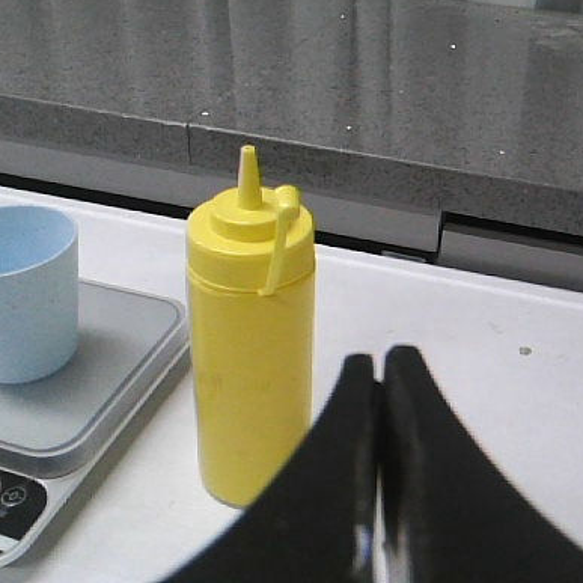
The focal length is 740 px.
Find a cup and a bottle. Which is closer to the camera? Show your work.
Cup: at (21, 288), depth ~ 38.6 cm
Bottle: at (250, 235), depth ~ 33.6 cm
Compare the depths: 33.6 < 38.6
Closer: bottle
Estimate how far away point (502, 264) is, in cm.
63.4
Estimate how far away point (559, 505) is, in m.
0.424
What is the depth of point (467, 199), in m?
0.595
